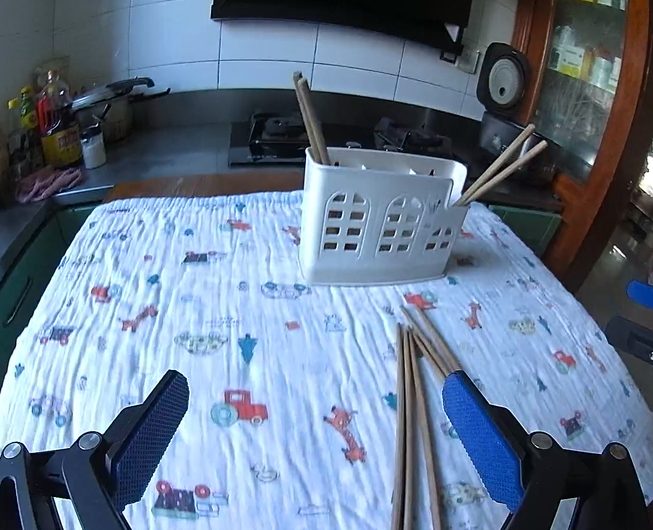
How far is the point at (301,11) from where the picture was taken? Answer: 30.4 inches
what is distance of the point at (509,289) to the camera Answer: 16.0 inches
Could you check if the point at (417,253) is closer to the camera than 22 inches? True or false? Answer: true
